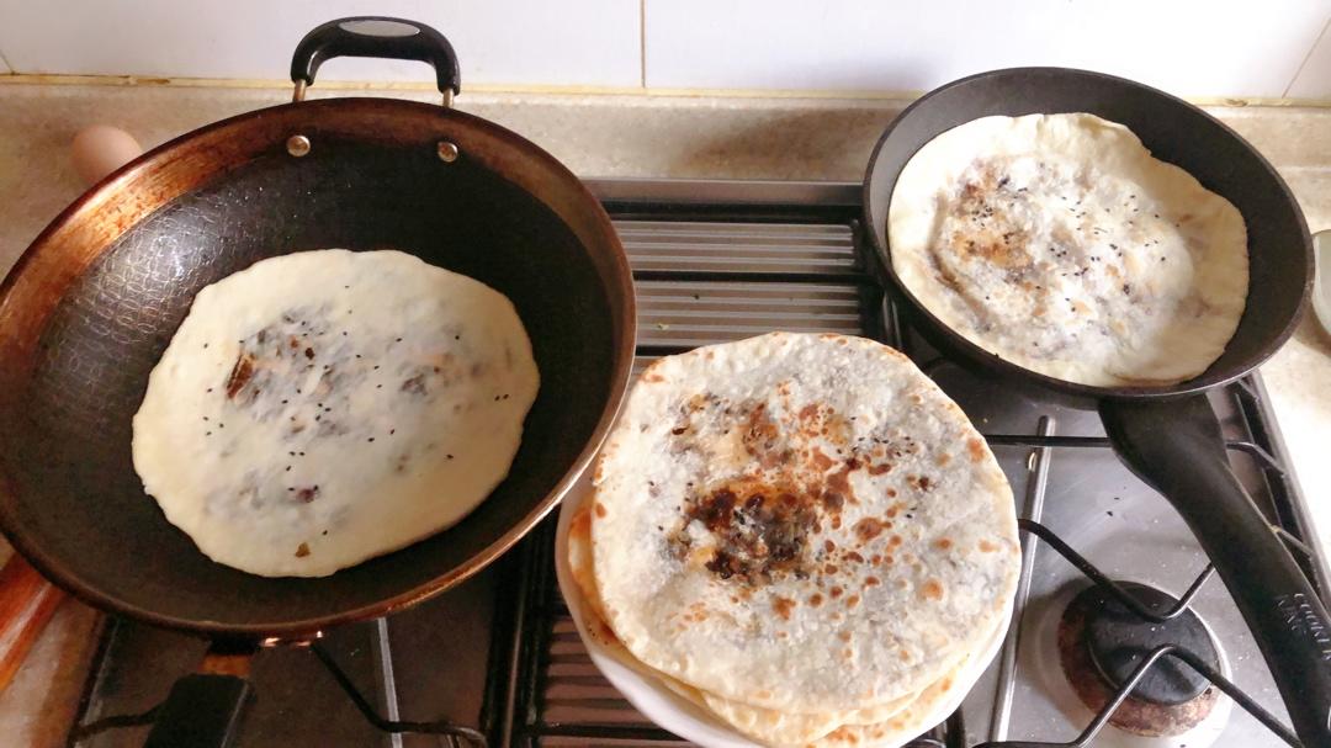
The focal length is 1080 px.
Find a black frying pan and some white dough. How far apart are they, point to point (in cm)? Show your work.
Black frying pan: at (1178, 409), depth ≈ 58.2 cm
White dough: at (333, 409), depth ≈ 61.2 cm
Gap in the image plane ≈ 46.5 cm
Depth gap = 61.2 - 58.2 = 3.0 cm
Total distance = √(gap in the image plane² + depth gap²) = √(46.5² + 3.0²) = 46.6 cm
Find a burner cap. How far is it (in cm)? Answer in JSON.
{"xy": [1144, 636], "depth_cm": 56.9}
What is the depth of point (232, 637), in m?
0.465
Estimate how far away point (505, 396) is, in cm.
61.4
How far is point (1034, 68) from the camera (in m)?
0.700
